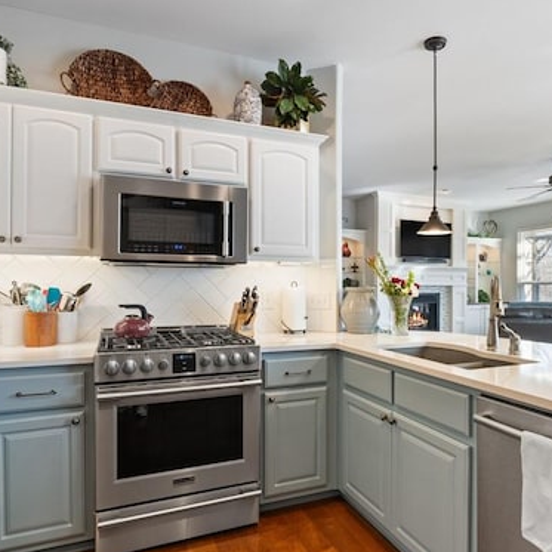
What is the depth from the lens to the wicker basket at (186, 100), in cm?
269.9
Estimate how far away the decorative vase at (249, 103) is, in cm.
269.3
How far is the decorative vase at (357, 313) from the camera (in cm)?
289.1
